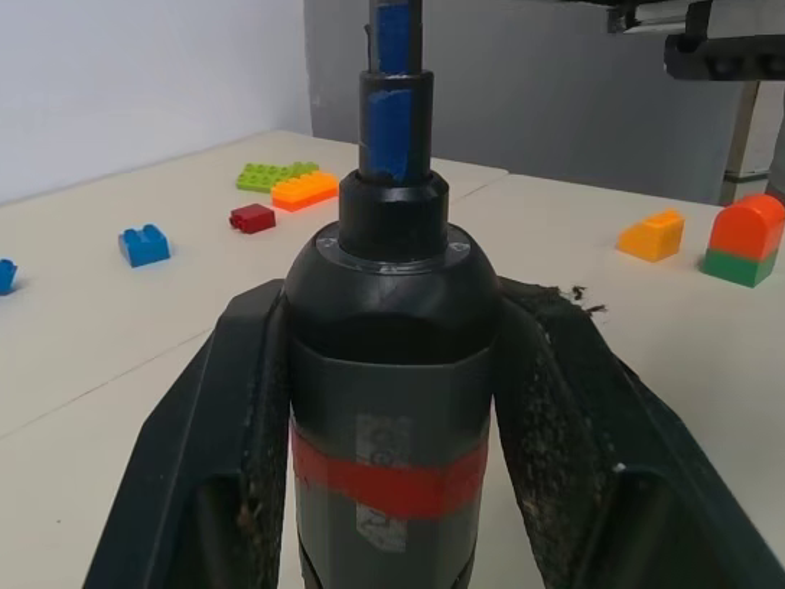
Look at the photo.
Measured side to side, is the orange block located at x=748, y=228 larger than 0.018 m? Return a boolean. true
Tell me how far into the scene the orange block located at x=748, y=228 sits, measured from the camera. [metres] 0.370 m
